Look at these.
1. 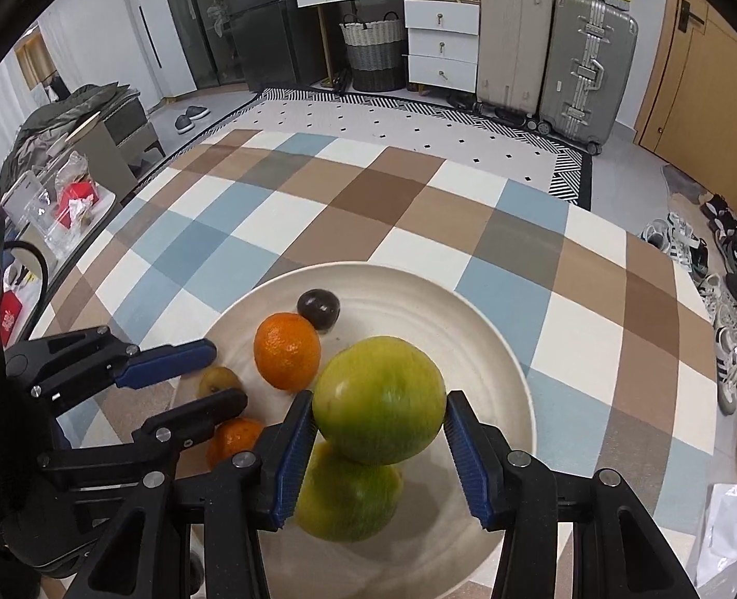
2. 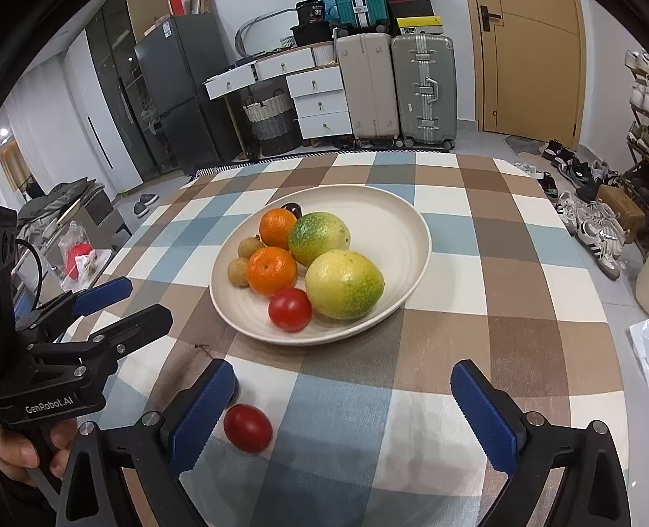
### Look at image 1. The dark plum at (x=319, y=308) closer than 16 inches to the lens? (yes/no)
Yes.

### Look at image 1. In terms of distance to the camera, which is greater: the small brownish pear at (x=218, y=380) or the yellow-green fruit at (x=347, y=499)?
The small brownish pear.

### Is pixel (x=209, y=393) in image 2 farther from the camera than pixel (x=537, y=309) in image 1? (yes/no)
No.

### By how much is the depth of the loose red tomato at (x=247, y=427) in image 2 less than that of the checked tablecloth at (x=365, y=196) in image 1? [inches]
6.6 inches.

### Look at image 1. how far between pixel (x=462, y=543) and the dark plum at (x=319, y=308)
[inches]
About 6.8 inches.

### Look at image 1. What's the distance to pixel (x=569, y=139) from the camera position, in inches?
About 52.5 inches.

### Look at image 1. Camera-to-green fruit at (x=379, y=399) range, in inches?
About 4.0 inches.

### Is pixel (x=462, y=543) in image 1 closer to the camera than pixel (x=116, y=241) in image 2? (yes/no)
Yes.

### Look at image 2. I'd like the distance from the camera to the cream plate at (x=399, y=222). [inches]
About 11.5 inches.

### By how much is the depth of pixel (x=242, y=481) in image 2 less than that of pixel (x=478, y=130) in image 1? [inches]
48.8 inches.

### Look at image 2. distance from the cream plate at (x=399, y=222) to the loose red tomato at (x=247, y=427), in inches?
About 10.0 inches.

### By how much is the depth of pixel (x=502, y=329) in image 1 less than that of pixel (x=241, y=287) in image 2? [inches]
2.4 inches.

